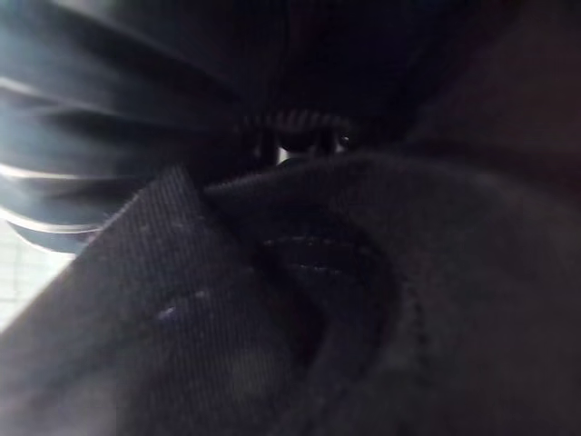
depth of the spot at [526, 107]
I'd estimate 0.093 m.
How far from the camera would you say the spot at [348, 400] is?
Maybe 0.055 m.
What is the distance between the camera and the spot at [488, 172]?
Its depth is about 0.085 m.
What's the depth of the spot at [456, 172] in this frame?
About 0.085 m from the camera.
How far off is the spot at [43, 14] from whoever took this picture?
Looks like 0.067 m.
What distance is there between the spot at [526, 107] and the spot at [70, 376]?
~0.144 m
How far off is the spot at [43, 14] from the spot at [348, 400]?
Around 0.116 m.
